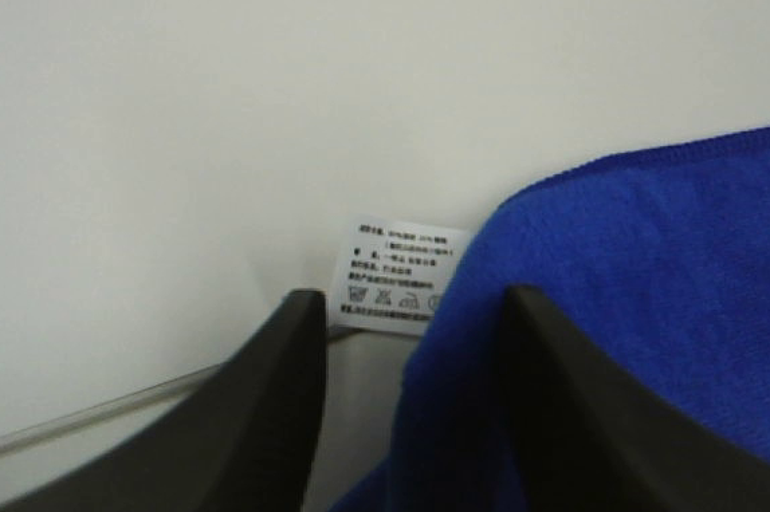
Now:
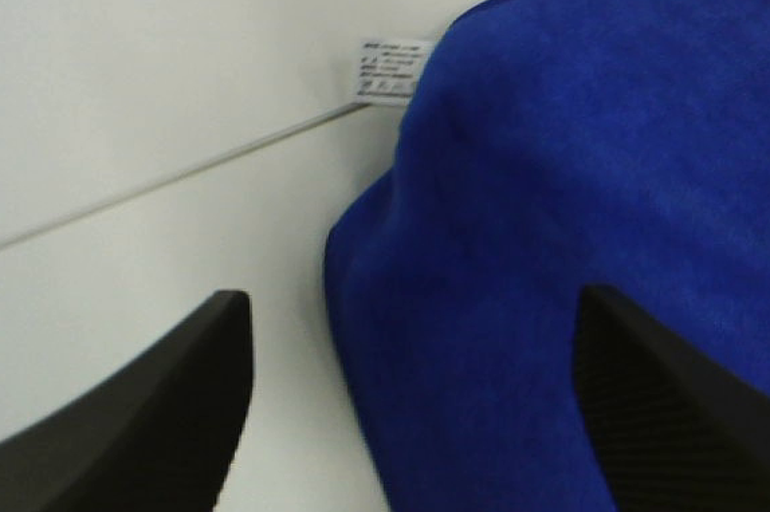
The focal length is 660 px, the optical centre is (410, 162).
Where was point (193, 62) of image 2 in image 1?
[76, 240]
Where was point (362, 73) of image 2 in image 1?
[353, 274]
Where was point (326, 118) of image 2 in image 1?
hidden
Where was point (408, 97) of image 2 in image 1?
[425, 320]
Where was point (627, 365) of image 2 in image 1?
on the gripper
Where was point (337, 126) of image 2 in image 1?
hidden
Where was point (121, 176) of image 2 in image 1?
out of view
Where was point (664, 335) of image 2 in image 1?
on the gripper
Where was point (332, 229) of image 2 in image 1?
out of view
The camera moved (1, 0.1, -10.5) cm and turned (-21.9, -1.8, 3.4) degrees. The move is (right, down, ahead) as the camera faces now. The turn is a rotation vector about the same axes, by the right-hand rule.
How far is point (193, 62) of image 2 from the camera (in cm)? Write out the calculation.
Same point in image 1: (76, 240)
Lens distortion: small
Without the rotation = (76, 240) rotated by (21.9, 1.8, -3.4) degrees = (92, 4)
Parallax in x = 92 - 193 = -101 px
Pixels from centre = 92 - 410 = -318 px
Depth = (focal length * move right - pixels from centre * move ahead) / parallax = (660 * 1 - (-318) * (-10.5)) / (-101) = (660 - 3339) / (-101) = -2679 / (-101) = 26.5 cm
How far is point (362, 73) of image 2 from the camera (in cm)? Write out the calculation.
Same point in image 1: (353, 274)
Lens distortion: small
Without the rotation = (353, 274) rotated by (21.9, 1.8, -3.4) degrees = (373, 21)
Parallax in y = 21 - 73 = -52 px
Pixels from centre = 21 - 162 = -141 px
Depth = (focal length * move down - pixels from centre * move ahead) / parallax = (660 * 0.1 - (-141) * (-10.5)) / (-52) = (66 - 1480.5) / (-52) = -1414.5 / (-52) = 27.2 cm
